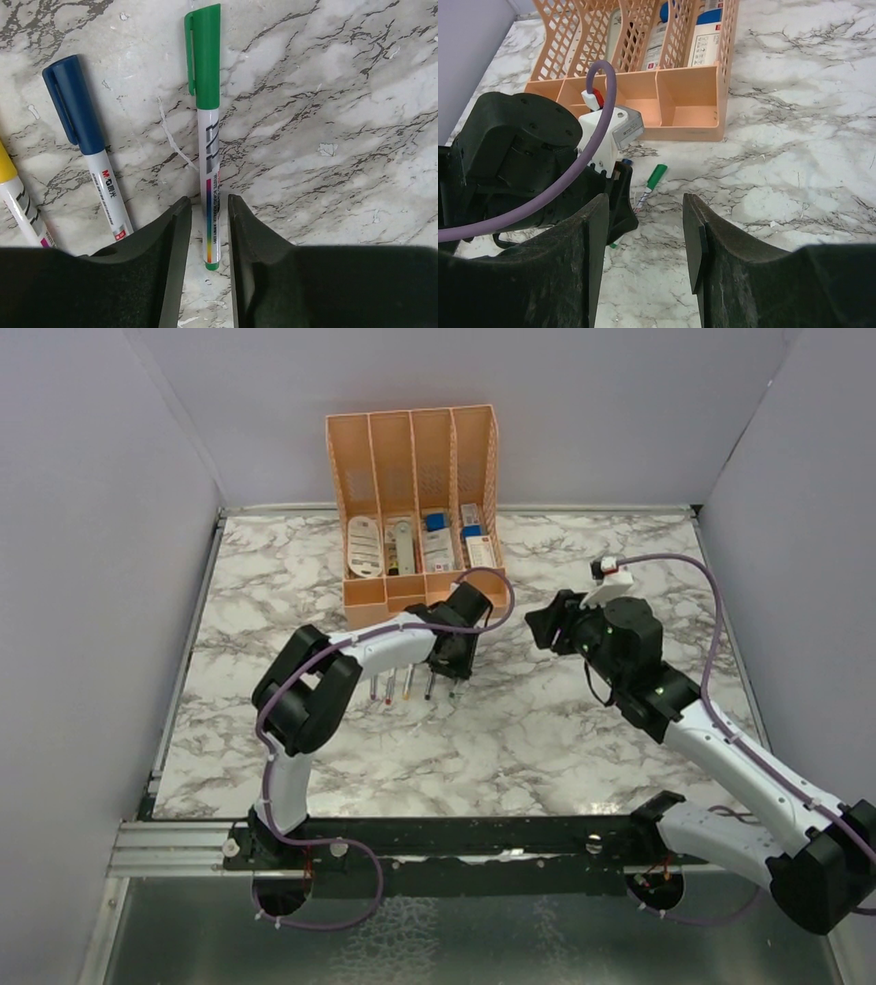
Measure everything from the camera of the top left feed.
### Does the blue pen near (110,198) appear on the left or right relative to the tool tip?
left

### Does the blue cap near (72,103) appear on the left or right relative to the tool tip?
left

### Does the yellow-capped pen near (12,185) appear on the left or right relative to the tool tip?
left

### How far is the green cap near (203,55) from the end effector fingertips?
76 millimetres

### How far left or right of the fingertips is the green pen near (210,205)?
1 millimetre to the right

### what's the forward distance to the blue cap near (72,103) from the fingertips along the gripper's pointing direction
11 millimetres

